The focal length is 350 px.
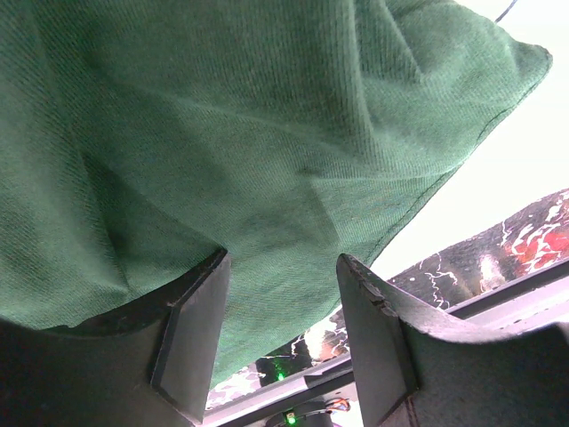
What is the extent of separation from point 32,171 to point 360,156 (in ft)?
0.288

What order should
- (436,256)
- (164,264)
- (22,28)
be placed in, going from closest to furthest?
(22,28) < (164,264) < (436,256)

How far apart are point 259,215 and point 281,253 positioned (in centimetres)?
2.3

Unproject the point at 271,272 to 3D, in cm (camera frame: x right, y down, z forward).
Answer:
(-0.6, 2.3, 14.5)

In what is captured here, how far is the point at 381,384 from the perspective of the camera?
0.277ft

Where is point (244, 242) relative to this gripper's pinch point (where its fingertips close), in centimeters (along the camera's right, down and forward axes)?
(-1.4, -1.0, -1.8)

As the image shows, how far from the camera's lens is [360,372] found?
10.7cm

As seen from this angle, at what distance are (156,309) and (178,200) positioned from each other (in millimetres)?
39

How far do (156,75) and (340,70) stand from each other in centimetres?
4.3

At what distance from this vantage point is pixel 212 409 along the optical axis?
30.1 cm

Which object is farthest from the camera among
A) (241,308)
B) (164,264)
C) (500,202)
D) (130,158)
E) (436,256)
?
(436,256)

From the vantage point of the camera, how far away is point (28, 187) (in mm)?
89

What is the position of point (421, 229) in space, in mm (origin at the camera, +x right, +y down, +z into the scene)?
(66, 6, 168)

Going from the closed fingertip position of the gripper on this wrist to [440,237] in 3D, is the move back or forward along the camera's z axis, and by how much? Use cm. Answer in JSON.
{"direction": "forward", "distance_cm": 3.1}

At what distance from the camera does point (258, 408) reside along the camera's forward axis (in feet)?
1.091

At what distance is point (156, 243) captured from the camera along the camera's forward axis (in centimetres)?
12.2

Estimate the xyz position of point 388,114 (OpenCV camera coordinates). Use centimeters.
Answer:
(2.9, -2.9, 9.9)

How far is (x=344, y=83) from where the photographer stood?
8.2cm

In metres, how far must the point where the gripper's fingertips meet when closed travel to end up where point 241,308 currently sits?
0.030

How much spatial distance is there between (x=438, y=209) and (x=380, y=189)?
5.2 cm

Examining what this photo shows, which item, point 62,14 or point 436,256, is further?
point 436,256

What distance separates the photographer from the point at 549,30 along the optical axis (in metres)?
0.111

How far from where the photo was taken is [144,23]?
72mm

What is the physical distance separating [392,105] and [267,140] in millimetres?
37

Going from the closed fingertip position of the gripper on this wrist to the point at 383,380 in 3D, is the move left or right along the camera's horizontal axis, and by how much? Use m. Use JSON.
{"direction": "right", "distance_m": 0.025}

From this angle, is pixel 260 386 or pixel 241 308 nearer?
pixel 241 308
